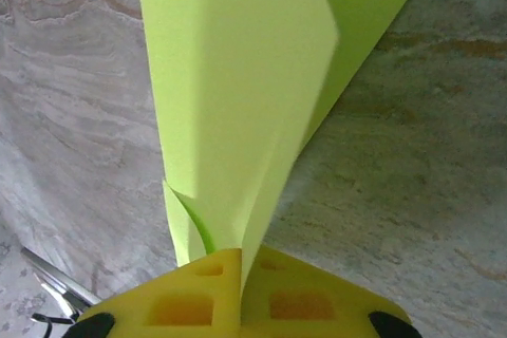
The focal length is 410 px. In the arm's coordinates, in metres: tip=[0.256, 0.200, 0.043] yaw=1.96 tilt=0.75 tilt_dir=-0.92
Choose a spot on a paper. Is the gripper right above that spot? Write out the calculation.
Paper: at (262, 25)
Going straight down, the gripper lands at: (316, 191)
Gap right in the picture ≈ -0.015 m
Gap up in the picture ≈ 0.046 m
Picture right, in the arm's axes = (cos(yaw), sin(yaw)) = (cos(1.96), sin(1.96)) = (-0.379, 0.925)
Picture up, in the arm's axes = (-sin(yaw), cos(yaw)) = (-0.925, -0.379)
Move = gap right × picture right + gap up × picture up = -0.015 × (-0.379, 0.925) + 0.046 × (-0.925, -0.379) = (-0.037, -0.031) m
Goal = tip + move = (0.256, 0.200) + (-0.037, -0.031) = (0.219, 0.169) m
Length of the move = √((-0.037)² + (-0.031)²) = 0.048 m
Lined up (within 0.02 m)? 0.048 ≥ 0.02, so no
